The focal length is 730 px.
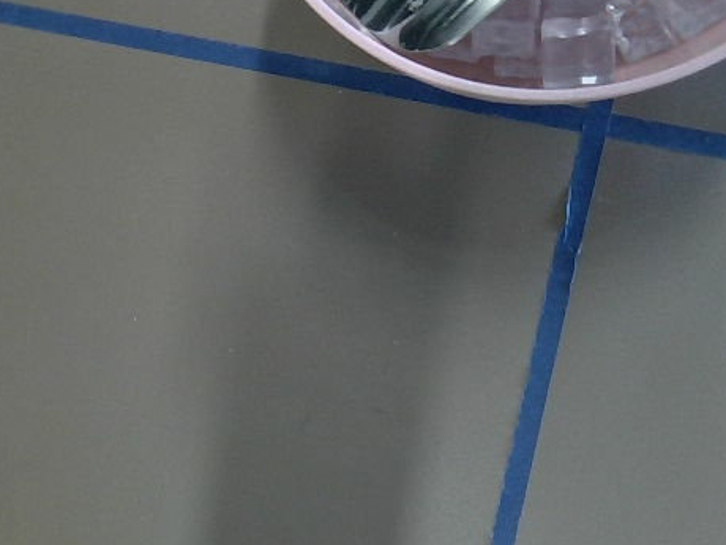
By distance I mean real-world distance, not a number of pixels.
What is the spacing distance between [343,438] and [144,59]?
7.58 inches

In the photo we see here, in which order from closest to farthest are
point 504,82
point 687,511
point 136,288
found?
1. point 504,82
2. point 687,511
3. point 136,288

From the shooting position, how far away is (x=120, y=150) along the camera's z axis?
0.33 metres

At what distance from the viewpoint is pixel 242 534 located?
0.33 metres

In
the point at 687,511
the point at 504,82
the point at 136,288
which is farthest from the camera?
the point at 136,288

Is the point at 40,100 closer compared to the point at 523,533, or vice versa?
the point at 523,533

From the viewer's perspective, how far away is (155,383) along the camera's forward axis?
33.3 cm

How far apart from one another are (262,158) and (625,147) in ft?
0.51

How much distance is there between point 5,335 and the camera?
342mm

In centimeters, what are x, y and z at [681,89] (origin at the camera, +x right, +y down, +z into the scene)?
(13.1, -7.6, 29.9)

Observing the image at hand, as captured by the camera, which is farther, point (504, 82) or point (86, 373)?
point (86, 373)

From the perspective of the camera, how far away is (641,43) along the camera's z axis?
254 mm

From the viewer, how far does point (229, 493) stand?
329 millimetres

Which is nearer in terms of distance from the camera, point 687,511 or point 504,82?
point 504,82

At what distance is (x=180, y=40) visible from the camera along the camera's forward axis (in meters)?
0.33

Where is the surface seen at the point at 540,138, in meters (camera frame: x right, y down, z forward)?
(0.075, -0.057, 0.307)

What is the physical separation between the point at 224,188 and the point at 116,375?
99 millimetres

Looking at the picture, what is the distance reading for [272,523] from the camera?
0.33 metres

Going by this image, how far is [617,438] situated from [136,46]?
27.2 centimetres

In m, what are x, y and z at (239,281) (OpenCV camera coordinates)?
(-0.055, 0.004, 0.326)

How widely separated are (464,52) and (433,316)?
0.11 metres

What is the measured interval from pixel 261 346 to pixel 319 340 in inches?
1.05

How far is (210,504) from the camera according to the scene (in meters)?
0.33
